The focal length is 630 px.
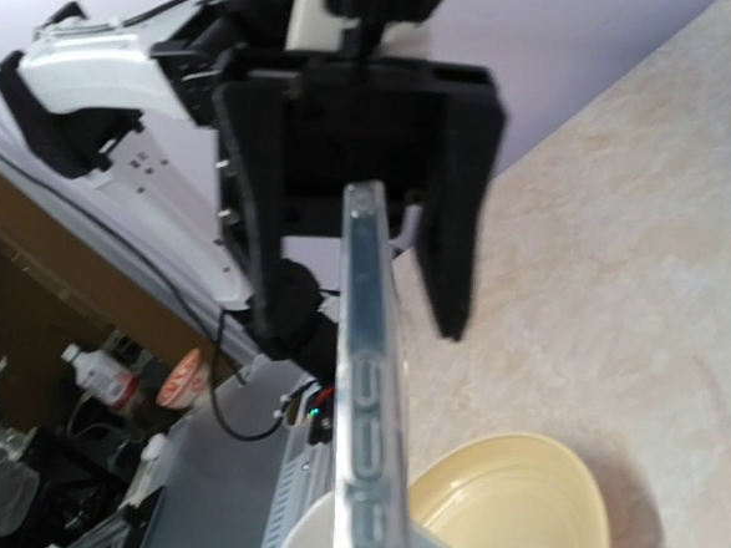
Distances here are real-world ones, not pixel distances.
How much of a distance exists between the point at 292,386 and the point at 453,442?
14.05 inches

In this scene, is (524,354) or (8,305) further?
(8,305)

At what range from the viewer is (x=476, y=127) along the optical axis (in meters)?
0.199

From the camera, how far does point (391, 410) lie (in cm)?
10.0

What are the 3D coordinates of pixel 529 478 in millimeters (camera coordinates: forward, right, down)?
(372, 101, 125)

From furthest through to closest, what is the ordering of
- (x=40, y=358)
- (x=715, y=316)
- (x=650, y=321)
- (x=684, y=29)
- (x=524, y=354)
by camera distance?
(x=40, y=358), (x=684, y=29), (x=524, y=354), (x=650, y=321), (x=715, y=316)

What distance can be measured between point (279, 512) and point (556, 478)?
332 mm

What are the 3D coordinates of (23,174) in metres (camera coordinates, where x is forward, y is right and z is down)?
(0.836, -0.489, -0.141)

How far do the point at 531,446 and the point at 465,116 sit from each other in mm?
242

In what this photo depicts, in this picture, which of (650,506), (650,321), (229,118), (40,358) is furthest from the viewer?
(40,358)

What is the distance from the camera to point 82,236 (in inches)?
34.42

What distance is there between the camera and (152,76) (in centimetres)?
34.5

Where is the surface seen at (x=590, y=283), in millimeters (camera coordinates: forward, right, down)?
(471, 172, 7)

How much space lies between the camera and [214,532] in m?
0.675

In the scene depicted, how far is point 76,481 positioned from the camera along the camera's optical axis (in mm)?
3227

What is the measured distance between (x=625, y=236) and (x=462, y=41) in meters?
0.335

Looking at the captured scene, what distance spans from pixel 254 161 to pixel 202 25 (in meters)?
0.197

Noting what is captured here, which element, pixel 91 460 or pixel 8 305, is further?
pixel 8 305

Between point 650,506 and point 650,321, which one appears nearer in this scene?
point 650,506

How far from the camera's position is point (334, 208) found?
236 millimetres

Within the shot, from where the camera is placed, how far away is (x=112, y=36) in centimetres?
37.7

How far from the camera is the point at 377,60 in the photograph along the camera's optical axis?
21.8 centimetres

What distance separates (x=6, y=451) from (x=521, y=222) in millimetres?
3135
